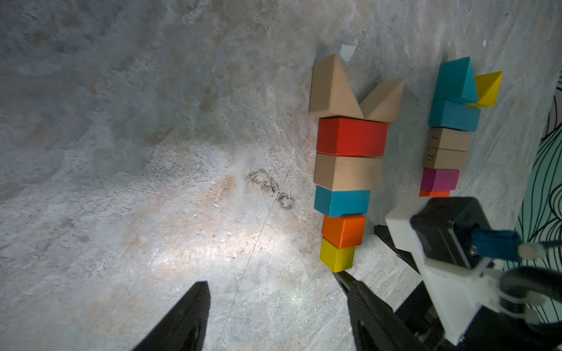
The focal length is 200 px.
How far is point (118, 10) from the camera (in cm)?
11.6
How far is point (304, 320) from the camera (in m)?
0.232
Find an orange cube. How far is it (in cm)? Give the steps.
Pixel: (342, 229)
Edge pixels: (322, 232), (363, 231)
Apparent span = √((363 − 322)² + (232 − 231)²) = 41 px
Actual span ≈ 4.1 cm
Depth = focal length × actual span / apparent span = 200 × 4.1 / 41 = 20.0 cm
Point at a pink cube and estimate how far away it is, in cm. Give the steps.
Pixel: (440, 179)
Edge pixels: (439, 191), (440, 169)
Apparent span = √((440 − 439)² + (191 − 169)²) = 22 px
Actual span ≈ 2.9 cm
Depth = focal length × actual span / apparent span = 200 × 2.9 / 22 = 26.4 cm
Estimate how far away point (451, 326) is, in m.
0.149
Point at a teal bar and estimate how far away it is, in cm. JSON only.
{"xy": [336, 204], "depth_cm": 18.5}
